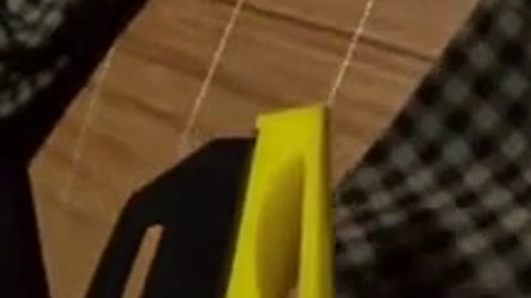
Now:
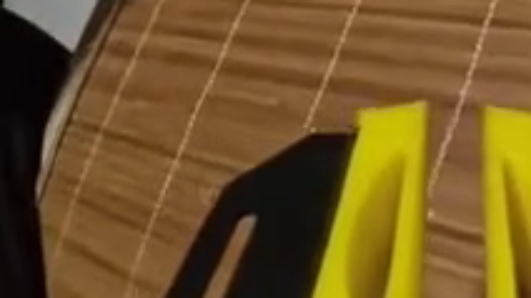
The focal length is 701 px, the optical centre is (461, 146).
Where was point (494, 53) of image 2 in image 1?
out of view
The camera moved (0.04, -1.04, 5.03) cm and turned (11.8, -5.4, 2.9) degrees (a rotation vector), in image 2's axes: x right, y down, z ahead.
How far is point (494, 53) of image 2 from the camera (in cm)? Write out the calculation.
Match in image 1: out of view, so can't triangulate
Estimated depth ≈ 28.6 cm
